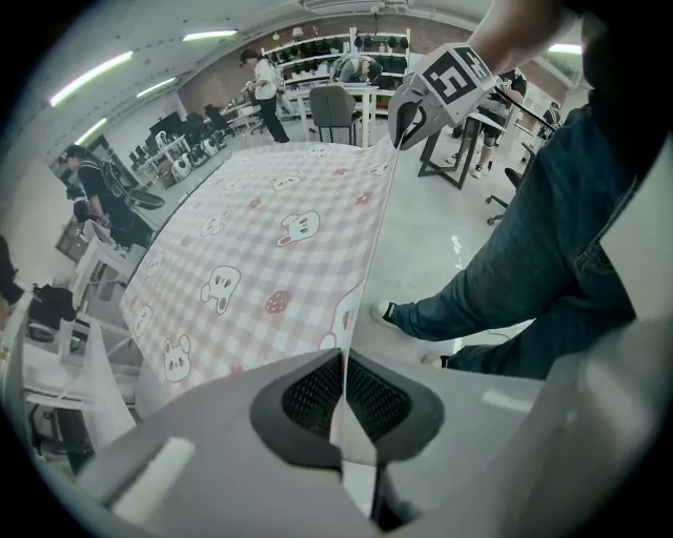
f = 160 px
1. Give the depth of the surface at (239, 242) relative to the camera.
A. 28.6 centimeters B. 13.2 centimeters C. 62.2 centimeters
A.
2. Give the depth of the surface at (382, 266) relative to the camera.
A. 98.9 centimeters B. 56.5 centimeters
A.
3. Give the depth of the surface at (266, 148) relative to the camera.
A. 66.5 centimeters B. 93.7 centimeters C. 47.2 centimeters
C.
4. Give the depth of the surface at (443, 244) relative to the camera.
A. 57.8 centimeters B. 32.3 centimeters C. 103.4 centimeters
C.
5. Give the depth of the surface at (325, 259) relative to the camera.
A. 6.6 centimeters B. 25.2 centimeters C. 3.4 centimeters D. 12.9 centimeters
B.
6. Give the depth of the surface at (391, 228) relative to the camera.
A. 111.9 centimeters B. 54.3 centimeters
A.
